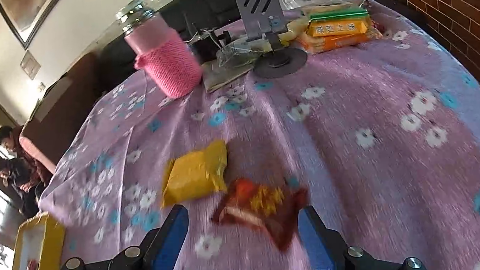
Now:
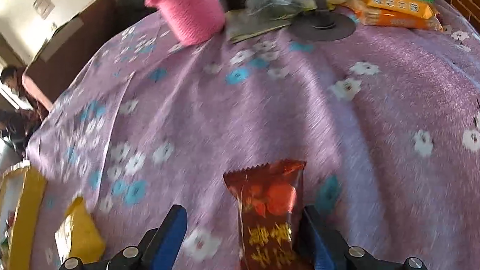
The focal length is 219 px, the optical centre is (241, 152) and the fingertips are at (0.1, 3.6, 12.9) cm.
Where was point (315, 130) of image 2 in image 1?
[278, 149]
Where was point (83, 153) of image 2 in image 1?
[99, 199]
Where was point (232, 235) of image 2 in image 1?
[229, 234]
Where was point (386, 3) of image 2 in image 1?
[327, 30]
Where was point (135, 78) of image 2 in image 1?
[135, 131]
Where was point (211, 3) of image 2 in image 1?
[188, 60]
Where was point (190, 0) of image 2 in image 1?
[171, 61]
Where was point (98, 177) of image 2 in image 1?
[117, 215]
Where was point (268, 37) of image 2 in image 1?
[238, 83]
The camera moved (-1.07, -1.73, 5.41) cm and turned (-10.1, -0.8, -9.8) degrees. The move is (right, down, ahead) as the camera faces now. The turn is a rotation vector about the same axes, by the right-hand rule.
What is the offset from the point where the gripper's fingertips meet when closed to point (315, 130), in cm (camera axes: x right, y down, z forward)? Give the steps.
Same point in image 1: (278, 149)
Lens distortion: too large to triangulate
Depth ≈ 14.2 cm
Right of the camera ≈ 5.0 cm
Down from the camera ≈ -1.4 cm
From the fingertips = (right, down, depth) − fingertips = (5.0, -1.4, 14.2) − (0.1, 3.6, 12.9) = (4.9, -5.0, 1.3) cm
If I closed now, would that point be between the fingertips? no
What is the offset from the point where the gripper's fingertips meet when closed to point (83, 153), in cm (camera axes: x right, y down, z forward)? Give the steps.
Same point in image 1: (99, 199)
Lens distortion: too large to triangulate
Depth ≈ 24.0 cm
Right of the camera ≈ -21.4 cm
Down from the camera ≈ 0.2 cm
From the fingertips = (right, down, depth) − fingertips = (-21.4, 0.2, 24.0) − (0.1, 3.6, 12.9) = (-21.5, -3.4, 11.1) cm
If I closed now, would that point be between the fingertips? no
